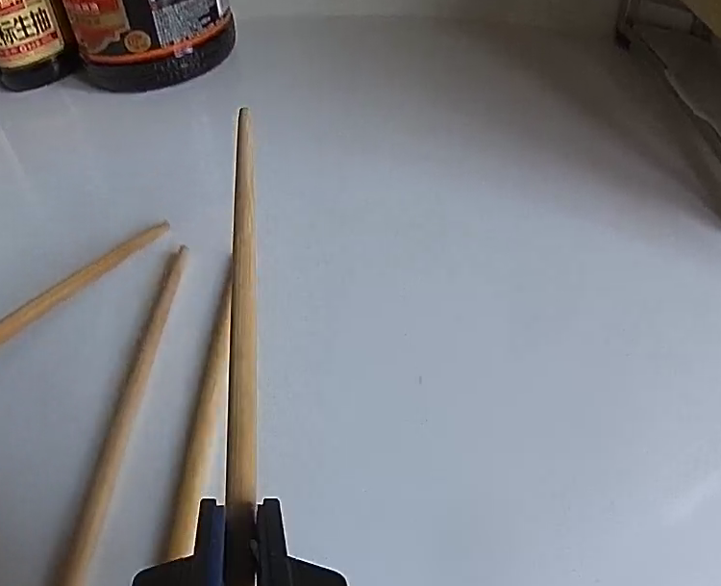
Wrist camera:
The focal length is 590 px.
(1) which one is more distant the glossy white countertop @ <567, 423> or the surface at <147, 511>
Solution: glossy white countertop @ <567, 423>
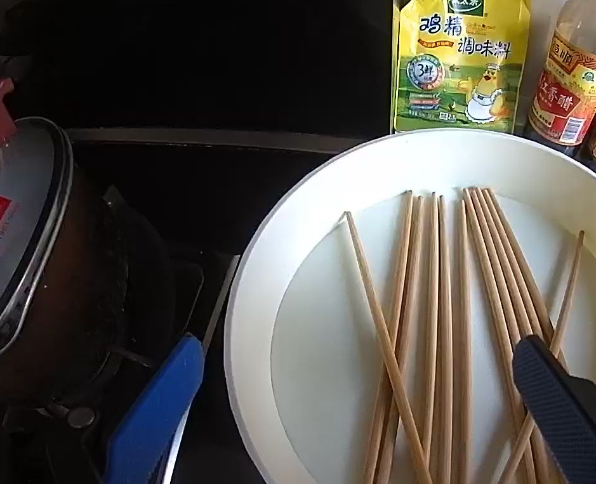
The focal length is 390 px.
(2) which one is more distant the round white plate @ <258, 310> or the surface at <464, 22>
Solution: surface at <464, 22>
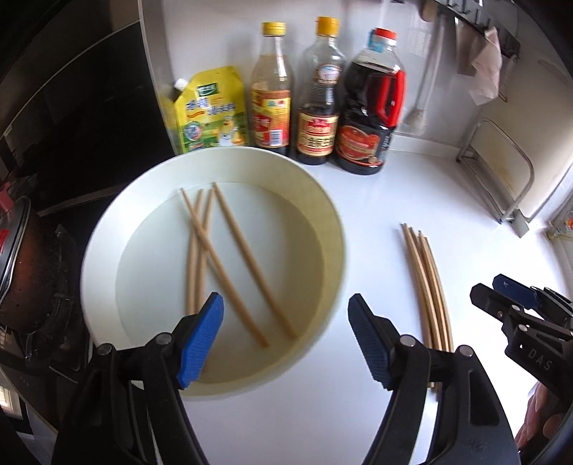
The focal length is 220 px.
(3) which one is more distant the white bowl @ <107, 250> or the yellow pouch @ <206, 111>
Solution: yellow pouch
